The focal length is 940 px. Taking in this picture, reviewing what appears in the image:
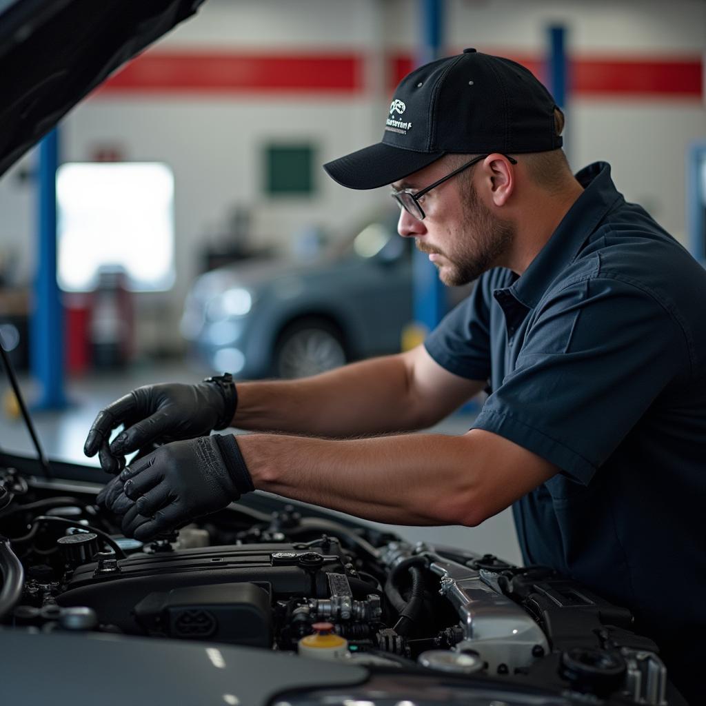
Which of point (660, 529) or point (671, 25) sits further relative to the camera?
point (671, 25)

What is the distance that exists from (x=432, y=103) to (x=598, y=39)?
37.3ft

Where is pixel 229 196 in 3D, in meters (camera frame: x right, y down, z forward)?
(-1.45, -1.83, 10.98)

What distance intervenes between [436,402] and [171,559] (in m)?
0.86

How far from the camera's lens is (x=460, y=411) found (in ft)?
21.9

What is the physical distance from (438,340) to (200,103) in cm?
940

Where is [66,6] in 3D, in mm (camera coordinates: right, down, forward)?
(-391, -473, 1277)

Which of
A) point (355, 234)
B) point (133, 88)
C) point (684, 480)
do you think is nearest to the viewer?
point (684, 480)

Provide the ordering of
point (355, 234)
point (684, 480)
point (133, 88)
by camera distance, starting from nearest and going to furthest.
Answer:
point (684, 480) → point (355, 234) → point (133, 88)

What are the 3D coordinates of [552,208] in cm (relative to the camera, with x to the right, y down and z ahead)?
(35, -26, 166)

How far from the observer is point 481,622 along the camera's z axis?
128 cm

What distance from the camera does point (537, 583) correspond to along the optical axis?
1462 mm

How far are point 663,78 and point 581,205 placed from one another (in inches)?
457

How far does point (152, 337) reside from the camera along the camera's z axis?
35.1 ft

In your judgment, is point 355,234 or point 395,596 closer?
point 395,596

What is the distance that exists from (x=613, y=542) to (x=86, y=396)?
22.0 feet

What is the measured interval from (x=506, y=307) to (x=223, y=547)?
66cm

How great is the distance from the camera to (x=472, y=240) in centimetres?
164

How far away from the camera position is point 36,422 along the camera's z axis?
20.6ft

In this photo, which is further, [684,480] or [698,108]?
[698,108]

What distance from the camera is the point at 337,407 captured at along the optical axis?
2074 mm

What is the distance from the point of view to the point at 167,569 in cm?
141

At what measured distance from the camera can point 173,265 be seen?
35.7ft
